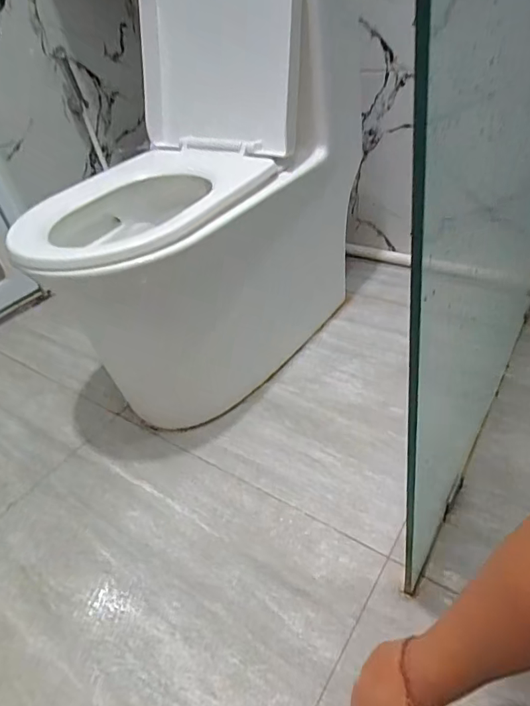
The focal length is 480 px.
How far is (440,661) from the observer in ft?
1.430

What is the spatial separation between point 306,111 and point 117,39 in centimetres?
60.0

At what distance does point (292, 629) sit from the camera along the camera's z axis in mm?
661

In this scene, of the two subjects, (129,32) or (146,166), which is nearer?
(146,166)

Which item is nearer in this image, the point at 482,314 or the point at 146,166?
the point at 146,166

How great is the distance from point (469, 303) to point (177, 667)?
95.0 cm

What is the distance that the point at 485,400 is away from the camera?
0.933m

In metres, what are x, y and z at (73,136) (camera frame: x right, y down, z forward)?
(-0.507, -0.579, 1.273)

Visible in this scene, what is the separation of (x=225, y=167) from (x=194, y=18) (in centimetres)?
30.0

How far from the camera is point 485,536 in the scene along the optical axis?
701 millimetres

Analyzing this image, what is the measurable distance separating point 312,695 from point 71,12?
1.457 m

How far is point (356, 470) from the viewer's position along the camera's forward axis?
32.55 inches

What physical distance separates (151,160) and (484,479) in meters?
0.862

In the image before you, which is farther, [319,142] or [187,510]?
[319,142]

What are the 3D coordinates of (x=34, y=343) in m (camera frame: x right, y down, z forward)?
(-0.602, -0.029, 1.319)

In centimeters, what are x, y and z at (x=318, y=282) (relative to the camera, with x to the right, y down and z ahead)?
(13.1, -17.1, 114.6)

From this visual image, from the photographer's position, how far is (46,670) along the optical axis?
677mm

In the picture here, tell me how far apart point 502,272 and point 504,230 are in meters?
0.124

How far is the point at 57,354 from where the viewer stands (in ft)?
3.951

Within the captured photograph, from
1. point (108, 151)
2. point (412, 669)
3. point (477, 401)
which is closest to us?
point (412, 669)

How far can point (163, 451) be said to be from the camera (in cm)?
92.3

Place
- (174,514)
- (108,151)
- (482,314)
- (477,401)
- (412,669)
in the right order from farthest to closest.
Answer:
(108,151)
(482,314)
(477,401)
(174,514)
(412,669)

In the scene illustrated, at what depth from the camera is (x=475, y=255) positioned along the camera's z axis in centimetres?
118.1
